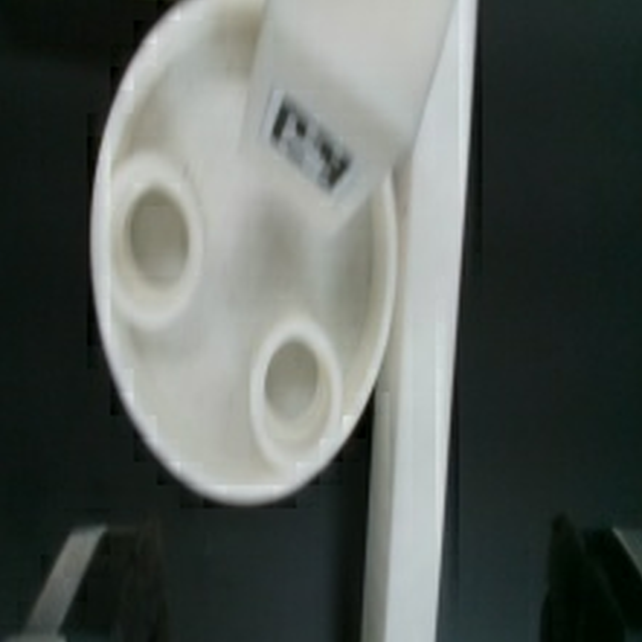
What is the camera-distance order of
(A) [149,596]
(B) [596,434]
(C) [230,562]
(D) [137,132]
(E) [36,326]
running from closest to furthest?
(A) [149,596], (D) [137,132], (E) [36,326], (C) [230,562], (B) [596,434]

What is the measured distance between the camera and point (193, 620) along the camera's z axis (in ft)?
0.635

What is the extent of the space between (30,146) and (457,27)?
0.155 m

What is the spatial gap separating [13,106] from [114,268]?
59mm

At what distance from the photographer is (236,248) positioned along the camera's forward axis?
6.89 inches

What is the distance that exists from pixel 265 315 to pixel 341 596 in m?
0.081

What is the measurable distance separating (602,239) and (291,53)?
6.86 inches

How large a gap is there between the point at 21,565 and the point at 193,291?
0.097 meters

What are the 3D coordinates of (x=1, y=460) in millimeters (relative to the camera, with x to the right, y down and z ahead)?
(-122, 30, 176)

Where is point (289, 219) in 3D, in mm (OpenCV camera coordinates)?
(-12, -22, 177)

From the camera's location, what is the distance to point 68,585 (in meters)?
0.069

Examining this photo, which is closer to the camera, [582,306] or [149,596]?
[149,596]

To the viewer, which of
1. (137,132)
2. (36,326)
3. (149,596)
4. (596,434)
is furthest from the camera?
(596,434)

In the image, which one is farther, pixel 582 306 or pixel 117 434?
pixel 582 306

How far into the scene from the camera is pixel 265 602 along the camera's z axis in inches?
7.81

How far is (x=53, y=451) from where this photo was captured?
0.179m

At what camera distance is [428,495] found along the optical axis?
0.173 meters

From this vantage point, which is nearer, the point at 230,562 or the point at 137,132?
the point at 137,132

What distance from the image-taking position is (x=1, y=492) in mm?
177

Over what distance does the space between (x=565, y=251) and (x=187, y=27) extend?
0.547 ft

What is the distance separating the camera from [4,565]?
0.179 m

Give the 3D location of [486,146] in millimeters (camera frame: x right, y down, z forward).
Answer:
(71, -42, 196)

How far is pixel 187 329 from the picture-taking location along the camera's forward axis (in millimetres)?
174
